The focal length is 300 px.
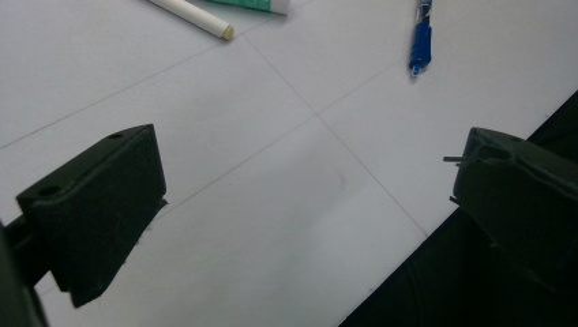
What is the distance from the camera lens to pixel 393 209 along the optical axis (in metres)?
0.188

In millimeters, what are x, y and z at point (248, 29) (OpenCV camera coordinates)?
(-33, -108, 237)

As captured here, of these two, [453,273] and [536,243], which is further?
[453,273]

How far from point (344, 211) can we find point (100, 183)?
0.473 ft

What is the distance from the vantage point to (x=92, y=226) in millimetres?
62

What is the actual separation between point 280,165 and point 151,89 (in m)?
0.105

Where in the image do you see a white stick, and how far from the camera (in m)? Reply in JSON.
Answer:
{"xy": [194, 17], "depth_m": 0.230}

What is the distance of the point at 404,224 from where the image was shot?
0.185m

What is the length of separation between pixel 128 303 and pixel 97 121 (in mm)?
115

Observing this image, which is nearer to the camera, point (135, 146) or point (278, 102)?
point (135, 146)

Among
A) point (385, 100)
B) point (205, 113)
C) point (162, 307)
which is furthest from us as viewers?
point (385, 100)

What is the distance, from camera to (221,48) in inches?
8.91

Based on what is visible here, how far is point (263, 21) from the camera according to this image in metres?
0.242

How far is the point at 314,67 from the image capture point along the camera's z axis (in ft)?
0.747

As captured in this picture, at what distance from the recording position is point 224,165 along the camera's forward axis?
188mm

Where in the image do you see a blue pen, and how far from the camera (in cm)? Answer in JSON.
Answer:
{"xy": [420, 41], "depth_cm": 23.7}

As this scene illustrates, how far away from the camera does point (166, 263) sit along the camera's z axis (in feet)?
0.530

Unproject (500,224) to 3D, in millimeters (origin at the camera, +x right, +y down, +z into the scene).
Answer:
(52, 15, 71)

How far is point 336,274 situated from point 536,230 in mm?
120
